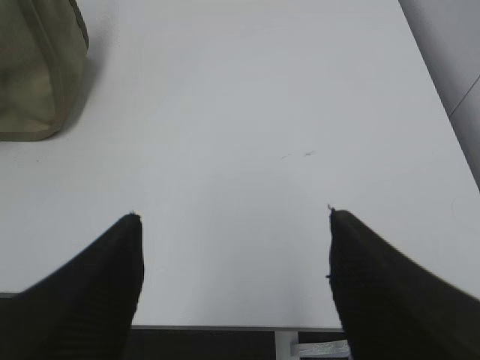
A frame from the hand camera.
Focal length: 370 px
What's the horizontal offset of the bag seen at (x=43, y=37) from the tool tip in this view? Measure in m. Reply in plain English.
0.183 meters left to line up with the bag seen at (x=43, y=37).
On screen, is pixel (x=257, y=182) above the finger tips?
Yes.
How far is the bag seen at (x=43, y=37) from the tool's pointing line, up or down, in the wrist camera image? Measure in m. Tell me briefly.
A correction of 0.038 meters up.
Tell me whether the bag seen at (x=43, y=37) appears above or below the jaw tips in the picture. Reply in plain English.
In the picture, the bag seen at (x=43, y=37) is above the jaw tips.
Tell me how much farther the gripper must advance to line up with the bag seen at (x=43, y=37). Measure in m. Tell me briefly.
About 0.286 meters, forward only.
